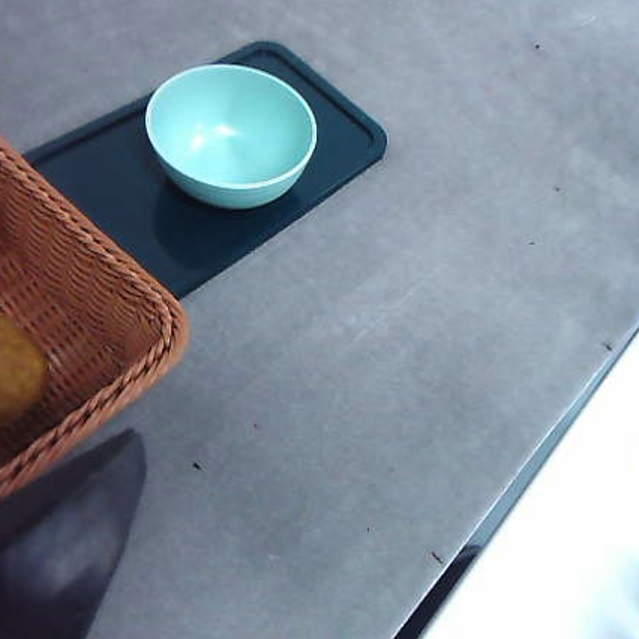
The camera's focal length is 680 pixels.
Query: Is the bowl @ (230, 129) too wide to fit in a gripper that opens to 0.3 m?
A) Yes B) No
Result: B
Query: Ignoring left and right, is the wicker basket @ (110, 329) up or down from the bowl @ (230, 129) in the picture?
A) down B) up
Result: A
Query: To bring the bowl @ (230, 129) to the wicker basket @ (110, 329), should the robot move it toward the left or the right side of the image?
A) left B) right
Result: A
